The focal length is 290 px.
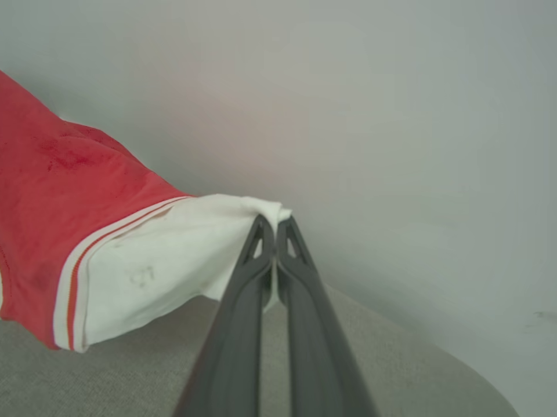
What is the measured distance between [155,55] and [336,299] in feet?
1.383

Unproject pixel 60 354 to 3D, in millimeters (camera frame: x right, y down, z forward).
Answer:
(-169, 114, 210)

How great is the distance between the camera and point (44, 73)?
0.509 m

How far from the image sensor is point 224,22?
336 mm

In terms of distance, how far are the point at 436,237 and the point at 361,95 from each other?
22.9 centimetres

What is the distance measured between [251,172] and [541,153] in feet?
1.191

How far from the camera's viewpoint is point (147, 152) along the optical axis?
53.0cm

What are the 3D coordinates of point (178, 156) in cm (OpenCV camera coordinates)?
(-18.1, -9.6, 50.3)

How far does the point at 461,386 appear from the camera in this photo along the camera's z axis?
32.5 centimetres

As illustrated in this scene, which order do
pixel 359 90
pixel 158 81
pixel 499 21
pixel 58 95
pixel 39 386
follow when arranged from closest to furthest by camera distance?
pixel 39 386
pixel 499 21
pixel 359 90
pixel 158 81
pixel 58 95

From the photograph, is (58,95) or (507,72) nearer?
(507,72)

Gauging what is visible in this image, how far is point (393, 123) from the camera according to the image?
335mm

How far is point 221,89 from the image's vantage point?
0.392m

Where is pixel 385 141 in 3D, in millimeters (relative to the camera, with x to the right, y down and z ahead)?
(132, -84, 352)

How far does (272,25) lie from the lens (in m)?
0.319

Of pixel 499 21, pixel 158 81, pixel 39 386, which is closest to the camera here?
pixel 39 386

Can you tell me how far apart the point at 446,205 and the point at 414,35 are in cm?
21.2

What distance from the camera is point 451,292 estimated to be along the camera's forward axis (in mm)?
459

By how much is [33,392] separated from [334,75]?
0.400 m

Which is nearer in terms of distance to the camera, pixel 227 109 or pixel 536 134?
pixel 536 134

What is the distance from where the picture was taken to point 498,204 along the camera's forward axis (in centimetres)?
34.6

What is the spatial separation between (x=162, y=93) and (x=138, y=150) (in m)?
0.148

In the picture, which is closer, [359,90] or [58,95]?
[359,90]
